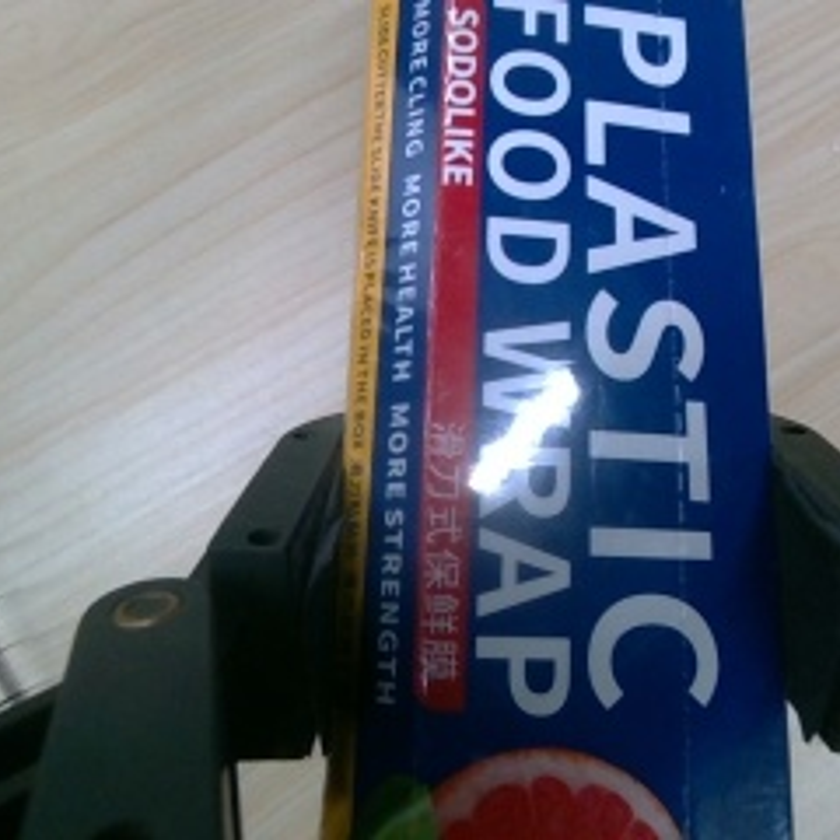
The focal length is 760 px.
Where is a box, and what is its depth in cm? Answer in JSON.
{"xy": [565, 708], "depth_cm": 7.8}
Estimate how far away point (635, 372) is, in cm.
8.8
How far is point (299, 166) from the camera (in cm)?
21.8
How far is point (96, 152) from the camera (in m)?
0.212
